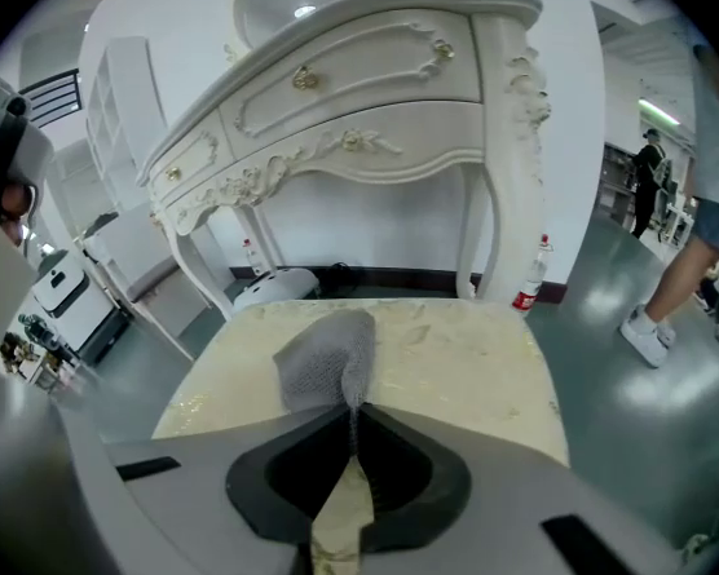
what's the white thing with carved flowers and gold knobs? It's an ornate dressing table with drawers.
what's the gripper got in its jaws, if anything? It's holding a grey cloth.
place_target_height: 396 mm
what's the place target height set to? 396 mm
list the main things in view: A white carved dressing table, a cream stool-like seat, a grey cloth, bottles with red labels, white shelving and a couple of people.
Who is nearer to the camera, point (276,286) or point (365,159)? Point (365,159).
